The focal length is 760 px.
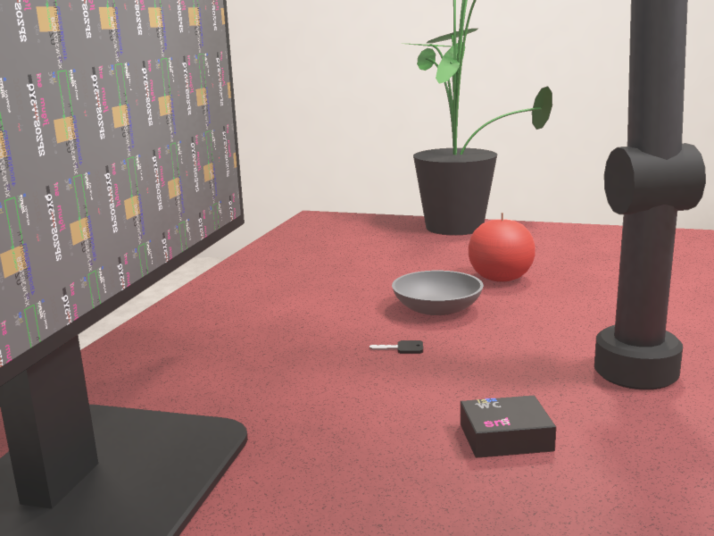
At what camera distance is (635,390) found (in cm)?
65.4

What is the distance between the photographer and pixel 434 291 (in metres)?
0.883

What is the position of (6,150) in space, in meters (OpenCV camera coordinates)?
(-0.198, -0.066, 0.433)

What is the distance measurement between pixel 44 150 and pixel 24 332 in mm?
111

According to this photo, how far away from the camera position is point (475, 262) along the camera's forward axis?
0.914 metres

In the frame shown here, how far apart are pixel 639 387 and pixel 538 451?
0.140 meters

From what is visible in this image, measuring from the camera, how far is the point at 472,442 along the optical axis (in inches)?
22.38

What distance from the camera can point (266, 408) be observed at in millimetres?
646

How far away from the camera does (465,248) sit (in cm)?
106.7

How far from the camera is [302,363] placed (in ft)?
2.393

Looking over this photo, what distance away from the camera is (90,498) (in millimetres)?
514

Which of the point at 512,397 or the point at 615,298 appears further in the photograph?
the point at 615,298

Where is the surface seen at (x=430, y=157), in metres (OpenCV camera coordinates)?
(0.108, -0.162, 1.122)

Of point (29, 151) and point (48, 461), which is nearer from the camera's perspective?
point (29, 151)

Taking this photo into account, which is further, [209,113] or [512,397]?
[209,113]

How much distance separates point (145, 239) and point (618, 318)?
1.324 feet

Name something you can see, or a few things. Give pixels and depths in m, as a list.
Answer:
- key (402,347): 0.749 m
- bowl (437,289): 0.884 m
- box (507,426): 0.562 m

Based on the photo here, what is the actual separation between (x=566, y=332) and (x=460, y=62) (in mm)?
482
